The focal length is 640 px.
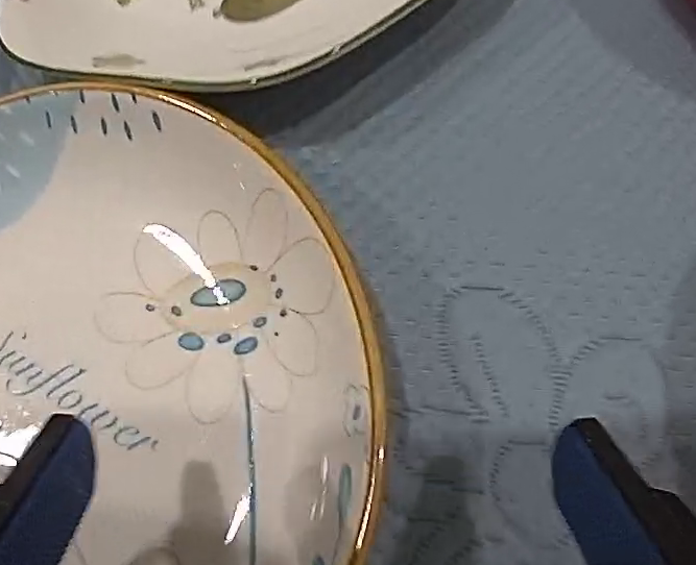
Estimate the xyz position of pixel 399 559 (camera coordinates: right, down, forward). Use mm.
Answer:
(13, 69, 149)

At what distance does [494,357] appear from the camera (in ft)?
0.534

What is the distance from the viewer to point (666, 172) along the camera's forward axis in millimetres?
173

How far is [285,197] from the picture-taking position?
0.512ft

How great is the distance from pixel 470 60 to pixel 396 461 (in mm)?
122

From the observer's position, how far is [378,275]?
0.567ft

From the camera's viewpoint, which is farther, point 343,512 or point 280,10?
point 280,10

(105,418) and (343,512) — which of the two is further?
(105,418)

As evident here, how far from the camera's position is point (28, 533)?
8.2 centimetres

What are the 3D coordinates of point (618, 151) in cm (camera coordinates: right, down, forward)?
(8.1, -3.8, 17.7)

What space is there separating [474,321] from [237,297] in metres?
0.063

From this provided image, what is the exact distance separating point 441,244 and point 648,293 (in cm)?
6.0

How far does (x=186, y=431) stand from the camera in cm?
16.4

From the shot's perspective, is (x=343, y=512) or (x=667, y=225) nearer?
(x=343, y=512)

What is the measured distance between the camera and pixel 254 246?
0.553 feet

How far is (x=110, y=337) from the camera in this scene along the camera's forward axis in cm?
17.3

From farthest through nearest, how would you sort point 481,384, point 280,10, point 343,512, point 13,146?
point 280,10
point 13,146
point 481,384
point 343,512

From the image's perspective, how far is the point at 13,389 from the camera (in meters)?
0.171

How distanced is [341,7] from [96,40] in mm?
85

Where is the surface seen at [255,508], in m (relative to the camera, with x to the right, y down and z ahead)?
(-0.023, 0.058, 0.156)

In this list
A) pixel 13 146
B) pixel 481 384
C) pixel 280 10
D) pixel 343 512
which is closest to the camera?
pixel 343 512

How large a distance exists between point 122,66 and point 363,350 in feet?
0.373

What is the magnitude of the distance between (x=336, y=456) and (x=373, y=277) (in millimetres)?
50
